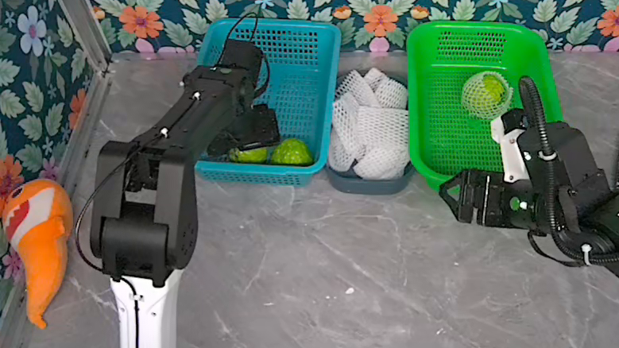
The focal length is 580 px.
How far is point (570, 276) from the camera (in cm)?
93.0
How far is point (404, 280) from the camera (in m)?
0.919
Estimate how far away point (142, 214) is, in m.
0.593
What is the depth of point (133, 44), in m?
1.245
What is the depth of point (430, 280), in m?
0.923
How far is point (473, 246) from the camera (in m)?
0.961
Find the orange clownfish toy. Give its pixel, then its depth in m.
(40, 239), 0.884 m
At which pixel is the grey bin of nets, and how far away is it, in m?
(342, 183), 1.011 m
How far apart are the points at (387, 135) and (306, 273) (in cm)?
26.8
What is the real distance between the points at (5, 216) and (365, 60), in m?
0.704
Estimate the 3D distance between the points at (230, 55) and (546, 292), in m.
0.608
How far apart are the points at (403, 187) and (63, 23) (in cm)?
73.2
